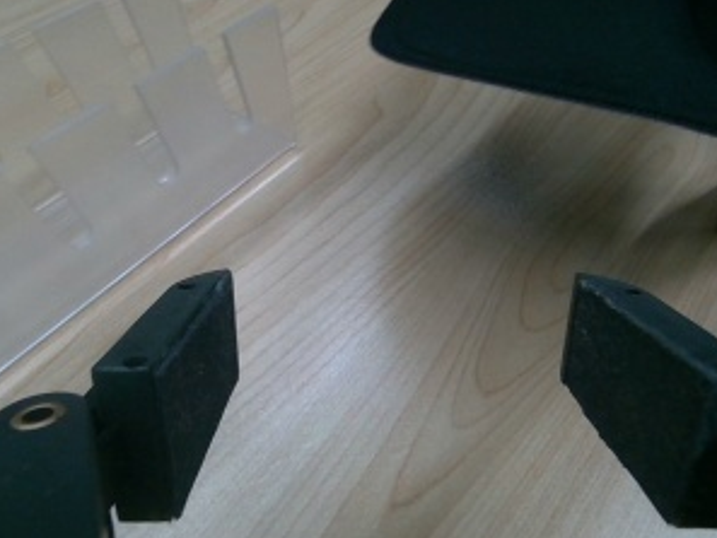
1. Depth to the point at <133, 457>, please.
Roughly 3 inches.
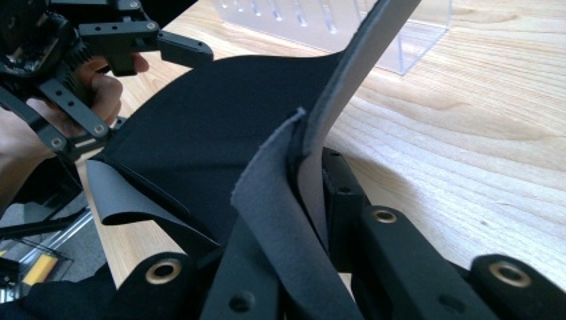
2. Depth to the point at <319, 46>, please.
Roughly 11 inches.
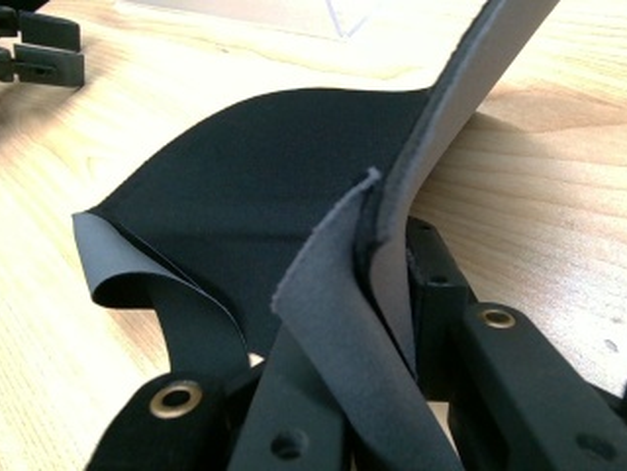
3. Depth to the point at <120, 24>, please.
Roughly 15 inches.
